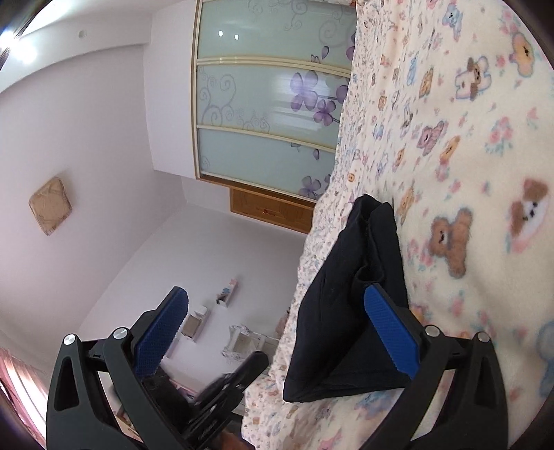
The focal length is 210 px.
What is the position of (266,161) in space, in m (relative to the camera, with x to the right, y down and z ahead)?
(-0.131, -0.769, 2.481)

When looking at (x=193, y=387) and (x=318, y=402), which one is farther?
(x=193, y=387)

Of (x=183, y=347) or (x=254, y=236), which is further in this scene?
(x=254, y=236)

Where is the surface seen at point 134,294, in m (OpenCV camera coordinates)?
(-2.063, 0.996, 2.486)

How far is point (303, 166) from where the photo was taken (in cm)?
239.2

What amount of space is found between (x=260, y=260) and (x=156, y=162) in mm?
2312

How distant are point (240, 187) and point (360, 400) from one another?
2790 mm

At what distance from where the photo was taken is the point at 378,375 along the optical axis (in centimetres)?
12.0

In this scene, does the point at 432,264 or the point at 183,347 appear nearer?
the point at 432,264

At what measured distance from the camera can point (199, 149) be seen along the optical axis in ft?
8.62

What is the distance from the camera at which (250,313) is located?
2.58 m

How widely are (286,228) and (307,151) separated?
174.5 centimetres

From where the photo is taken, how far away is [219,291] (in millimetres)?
2753

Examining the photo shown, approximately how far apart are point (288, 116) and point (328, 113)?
42.4 centimetres

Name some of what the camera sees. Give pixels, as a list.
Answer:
- pants (346, 294)

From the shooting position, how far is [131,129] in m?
2.28

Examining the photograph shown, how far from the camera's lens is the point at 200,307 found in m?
2.47

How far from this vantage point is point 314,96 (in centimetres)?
182.4
